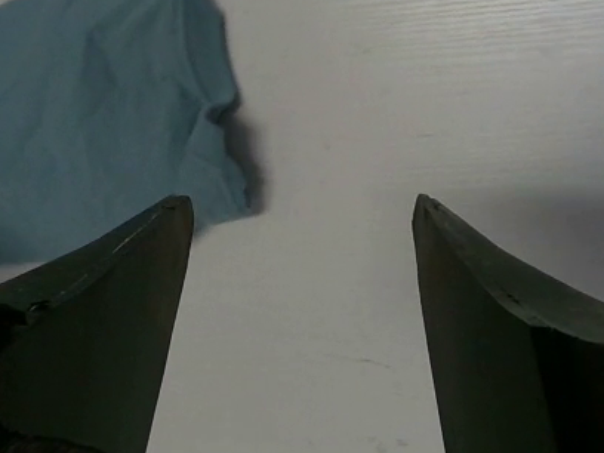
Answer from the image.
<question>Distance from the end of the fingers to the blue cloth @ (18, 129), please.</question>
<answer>About 33.2 cm.</answer>
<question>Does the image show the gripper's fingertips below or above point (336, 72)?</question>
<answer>Below.</answer>
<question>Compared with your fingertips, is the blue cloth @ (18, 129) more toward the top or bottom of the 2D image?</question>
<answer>Top.</answer>
